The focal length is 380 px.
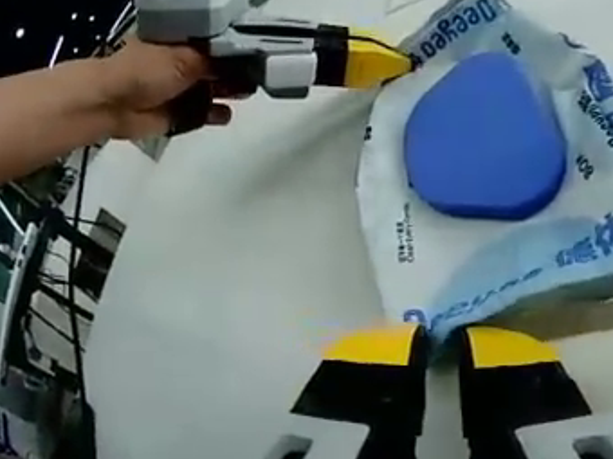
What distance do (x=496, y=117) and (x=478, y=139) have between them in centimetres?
1.4

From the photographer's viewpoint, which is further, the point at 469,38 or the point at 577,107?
the point at 469,38

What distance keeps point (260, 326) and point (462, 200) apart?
144mm

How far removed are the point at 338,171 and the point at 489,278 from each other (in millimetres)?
143

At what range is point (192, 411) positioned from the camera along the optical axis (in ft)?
0.794

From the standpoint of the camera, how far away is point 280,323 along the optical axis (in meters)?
0.219

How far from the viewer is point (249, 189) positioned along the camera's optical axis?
1.073 ft

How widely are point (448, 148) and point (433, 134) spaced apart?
15mm

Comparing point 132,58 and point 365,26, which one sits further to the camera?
point 365,26

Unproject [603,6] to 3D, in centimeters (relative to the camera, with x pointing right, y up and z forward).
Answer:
(17.7, 13.8, 15.3)

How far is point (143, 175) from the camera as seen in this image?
6.422 ft

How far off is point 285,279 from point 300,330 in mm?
38

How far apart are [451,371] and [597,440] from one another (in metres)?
0.089

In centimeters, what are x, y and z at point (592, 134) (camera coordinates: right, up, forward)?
(11.1, 3.5, 11.6)

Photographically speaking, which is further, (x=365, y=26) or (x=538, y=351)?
(x=365, y=26)

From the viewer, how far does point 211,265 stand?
31.0 cm

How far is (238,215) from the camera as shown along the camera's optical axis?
31.9 cm

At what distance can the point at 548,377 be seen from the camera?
0.237 feet

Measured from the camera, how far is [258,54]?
8.04 inches

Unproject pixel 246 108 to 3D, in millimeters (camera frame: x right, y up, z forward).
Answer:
(-79, 141, 450)

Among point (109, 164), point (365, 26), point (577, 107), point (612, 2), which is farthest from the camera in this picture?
point (109, 164)

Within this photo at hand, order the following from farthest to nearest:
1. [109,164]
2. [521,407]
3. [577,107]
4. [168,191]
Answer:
[109,164], [168,191], [577,107], [521,407]

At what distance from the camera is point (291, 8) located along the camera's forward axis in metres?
0.640
